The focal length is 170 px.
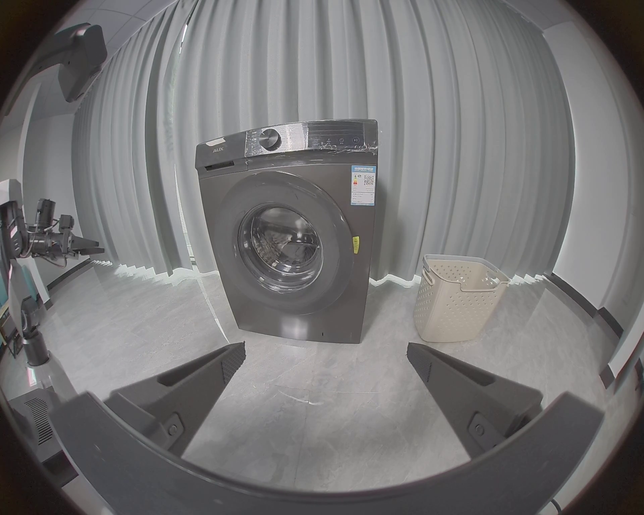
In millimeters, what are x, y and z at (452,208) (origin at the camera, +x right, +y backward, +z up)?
(837, -937, 317)

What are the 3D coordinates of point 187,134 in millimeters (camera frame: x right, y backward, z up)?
(-961, -877, 872)

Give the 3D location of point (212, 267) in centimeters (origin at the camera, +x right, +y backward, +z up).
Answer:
(-93.3, -133.2, -9.0)

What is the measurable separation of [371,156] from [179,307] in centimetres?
133.7

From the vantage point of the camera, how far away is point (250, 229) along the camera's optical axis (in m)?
0.578

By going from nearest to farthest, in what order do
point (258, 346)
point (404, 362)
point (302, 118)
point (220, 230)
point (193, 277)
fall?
point (220, 230), point (404, 362), point (258, 346), point (302, 118), point (193, 277)

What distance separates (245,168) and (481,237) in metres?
1.482

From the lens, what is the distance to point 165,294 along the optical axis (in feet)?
3.412

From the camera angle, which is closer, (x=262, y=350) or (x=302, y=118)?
(x=262, y=350)

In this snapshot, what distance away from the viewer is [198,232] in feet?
3.910

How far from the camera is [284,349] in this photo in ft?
2.333

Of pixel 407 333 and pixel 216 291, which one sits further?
pixel 216 291

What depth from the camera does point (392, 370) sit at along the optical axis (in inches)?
23.35

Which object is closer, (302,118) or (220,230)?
(220,230)

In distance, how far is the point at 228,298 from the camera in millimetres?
705

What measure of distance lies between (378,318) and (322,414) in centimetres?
55.8

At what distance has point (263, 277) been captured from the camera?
63.6cm

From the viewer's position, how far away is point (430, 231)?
3.359ft

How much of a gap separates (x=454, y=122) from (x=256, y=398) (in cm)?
165.8

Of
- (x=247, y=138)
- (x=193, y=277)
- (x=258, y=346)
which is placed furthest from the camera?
(x=193, y=277)

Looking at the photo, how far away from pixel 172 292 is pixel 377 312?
4.812ft

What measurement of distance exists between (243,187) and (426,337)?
0.950 metres

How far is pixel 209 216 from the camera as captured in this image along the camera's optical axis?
55.1 cm
